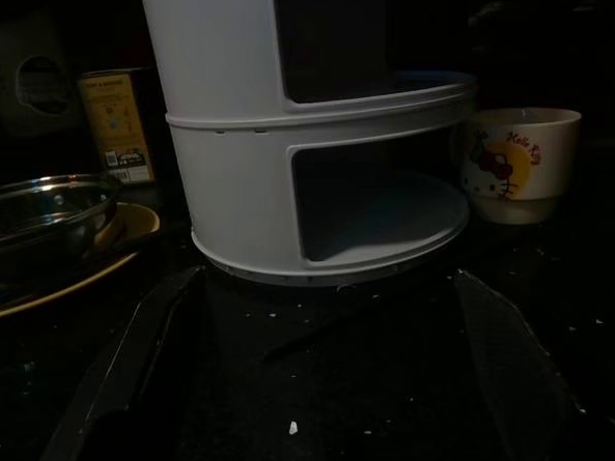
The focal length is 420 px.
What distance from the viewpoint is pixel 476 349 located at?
0.317ft

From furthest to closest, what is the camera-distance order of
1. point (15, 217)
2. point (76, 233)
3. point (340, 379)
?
point (15, 217) → point (76, 233) → point (340, 379)

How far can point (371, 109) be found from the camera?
24.0 centimetres

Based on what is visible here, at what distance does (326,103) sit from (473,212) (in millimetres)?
193

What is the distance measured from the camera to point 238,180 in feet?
0.869

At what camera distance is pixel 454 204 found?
0.345 m

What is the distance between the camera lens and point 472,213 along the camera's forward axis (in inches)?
14.34

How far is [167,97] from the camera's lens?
0.969 feet

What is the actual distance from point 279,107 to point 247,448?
6.75 inches

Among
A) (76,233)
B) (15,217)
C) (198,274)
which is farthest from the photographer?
(15,217)

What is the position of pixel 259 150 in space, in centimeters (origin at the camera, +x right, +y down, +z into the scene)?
(-2.9, -4.8, 24.9)

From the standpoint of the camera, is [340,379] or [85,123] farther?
[85,123]

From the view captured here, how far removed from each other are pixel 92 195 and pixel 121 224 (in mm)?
50

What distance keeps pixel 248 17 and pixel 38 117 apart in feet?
1.287

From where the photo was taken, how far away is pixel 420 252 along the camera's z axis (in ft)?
0.954

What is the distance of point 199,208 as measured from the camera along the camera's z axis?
310 mm

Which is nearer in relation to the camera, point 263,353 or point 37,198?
point 263,353

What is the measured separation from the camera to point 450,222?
0.317 m

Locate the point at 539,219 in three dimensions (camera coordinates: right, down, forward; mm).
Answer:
(186, -9, 339)

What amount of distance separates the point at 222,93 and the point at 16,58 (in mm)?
367

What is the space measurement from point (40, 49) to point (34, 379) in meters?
0.421

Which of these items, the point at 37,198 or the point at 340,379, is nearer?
the point at 340,379

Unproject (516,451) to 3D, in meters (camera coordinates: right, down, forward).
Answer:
(0.037, 0.040, 0.077)
